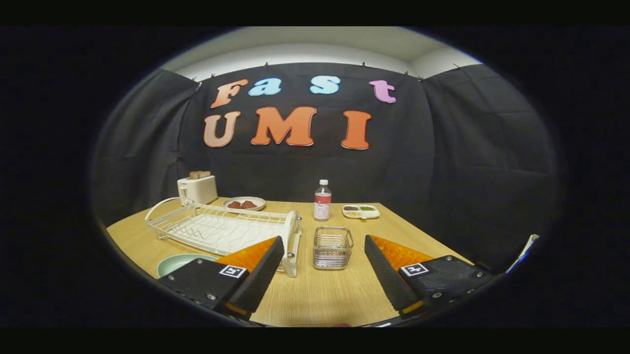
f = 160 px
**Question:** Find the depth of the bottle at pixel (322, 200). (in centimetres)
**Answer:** Estimated at 57.1 centimetres.

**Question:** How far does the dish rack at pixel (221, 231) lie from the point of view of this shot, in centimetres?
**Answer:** 41.4 centimetres from the camera.

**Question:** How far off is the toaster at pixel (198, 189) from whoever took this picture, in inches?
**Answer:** Estimated at 23.0 inches.

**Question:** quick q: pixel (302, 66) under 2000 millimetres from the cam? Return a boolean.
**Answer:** true

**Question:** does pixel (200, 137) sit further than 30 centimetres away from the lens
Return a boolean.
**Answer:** true

